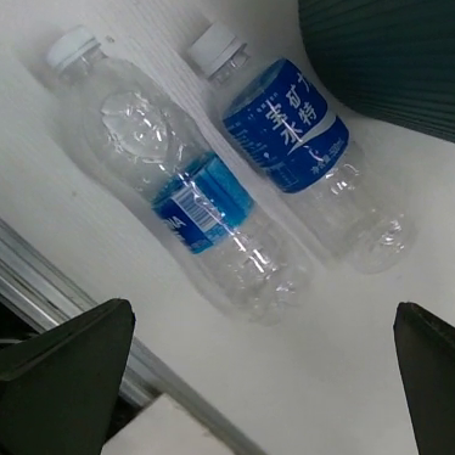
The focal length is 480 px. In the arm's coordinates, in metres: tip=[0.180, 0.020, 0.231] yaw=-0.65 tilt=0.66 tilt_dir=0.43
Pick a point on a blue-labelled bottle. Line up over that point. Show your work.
Blue-labelled bottle: at (282, 124)
Where the gripper would land: (178, 207)
Error right in the picture ≈ 0.067 m
Error up in the picture ≈ 0.050 m
Picture right, in the arm's axes = (cos(yaw), sin(yaw)) = (cos(-0.65), sin(-0.65)) = (0.796, -0.605)
Picture up, in the arm's axes = (-sin(yaw), cos(yaw)) = (0.605, 0.796)
Move = error right * picture right + error up * picture up = 0.067 * (0.796, -0.605) + 0.050 * (0.605, 0.796) = (0.084, -0.001) m
Target = tip + move = (0.180, 0.020) + (0.084, -0.001) = (0.264, 0.019) m
Length of the move = sqrt(0.084^2 + (-0.001)^2) = 0.084 m
Already lined up (within 0.02 m)? 0.084 >= 0.02, so no
